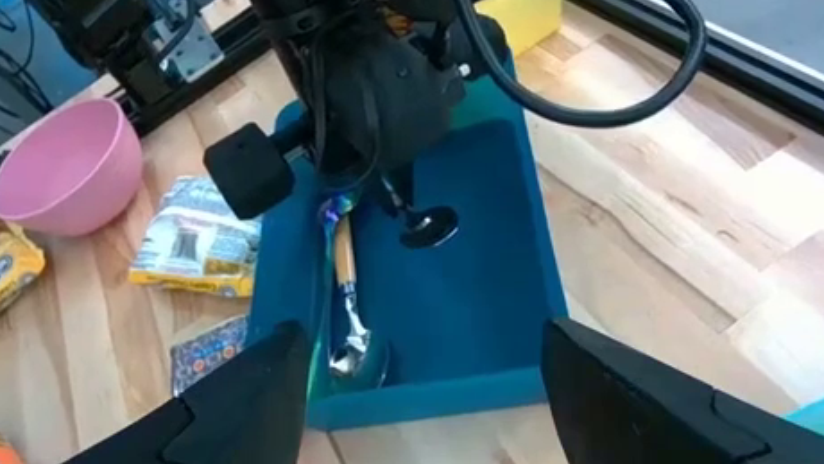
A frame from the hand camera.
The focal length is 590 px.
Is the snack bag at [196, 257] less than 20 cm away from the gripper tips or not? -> no
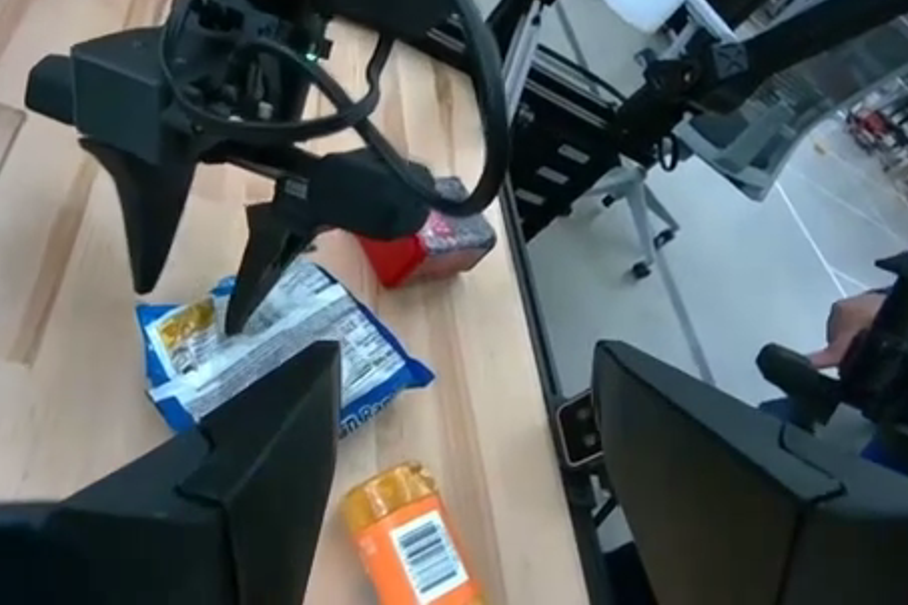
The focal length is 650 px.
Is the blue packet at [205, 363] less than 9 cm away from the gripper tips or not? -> no
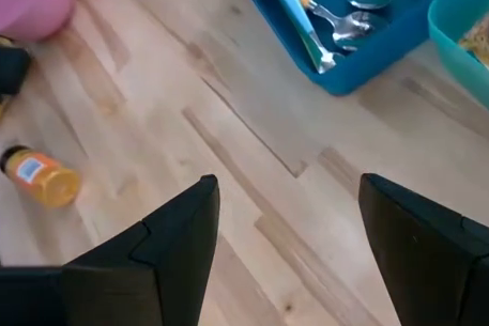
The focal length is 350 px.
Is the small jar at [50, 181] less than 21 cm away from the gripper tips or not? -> no
